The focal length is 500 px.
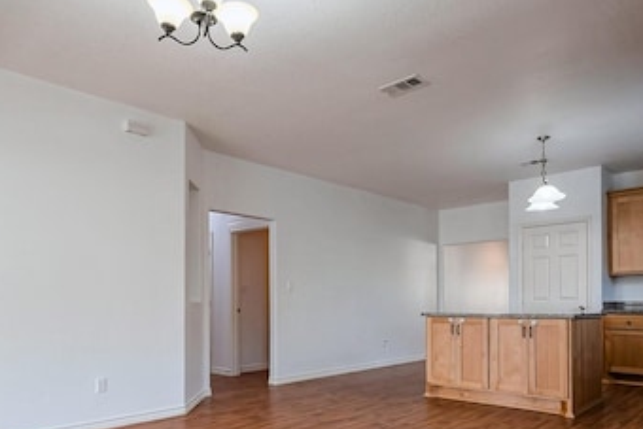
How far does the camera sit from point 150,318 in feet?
15.1

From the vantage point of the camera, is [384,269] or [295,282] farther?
[384,269]

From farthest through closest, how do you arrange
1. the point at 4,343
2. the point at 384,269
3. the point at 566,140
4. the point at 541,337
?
the point at 384,269 > the point at 566,140 > the point at 541,337 > the point at 4,343

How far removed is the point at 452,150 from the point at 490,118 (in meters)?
1.07

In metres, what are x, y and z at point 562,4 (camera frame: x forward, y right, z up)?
(3.02, 1.40, 1.21)

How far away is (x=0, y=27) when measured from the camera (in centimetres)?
332

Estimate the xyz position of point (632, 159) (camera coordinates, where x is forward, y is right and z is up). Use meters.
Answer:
(6.43, 3.94, 0.67)

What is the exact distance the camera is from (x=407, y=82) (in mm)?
4101

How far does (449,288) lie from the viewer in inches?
381

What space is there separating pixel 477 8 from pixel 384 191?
5218 mm

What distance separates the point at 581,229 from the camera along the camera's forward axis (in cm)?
700

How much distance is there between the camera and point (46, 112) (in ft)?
13.6

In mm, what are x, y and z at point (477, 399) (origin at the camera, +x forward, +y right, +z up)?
(5114, 1631, -1949)

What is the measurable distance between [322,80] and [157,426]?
3267mm

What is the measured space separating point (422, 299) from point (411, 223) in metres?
1.42

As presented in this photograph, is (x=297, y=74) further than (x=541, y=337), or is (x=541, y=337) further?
(x=541, y=337)

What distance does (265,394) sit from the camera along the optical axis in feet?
18.9

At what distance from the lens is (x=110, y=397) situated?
4.26 meters

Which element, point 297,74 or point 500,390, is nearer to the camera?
point 297,74

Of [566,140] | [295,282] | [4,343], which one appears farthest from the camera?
[295,282]

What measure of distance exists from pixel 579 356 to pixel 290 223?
12.6 ft

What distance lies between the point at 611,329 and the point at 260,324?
4957 millimetres

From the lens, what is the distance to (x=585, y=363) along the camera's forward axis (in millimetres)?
4798
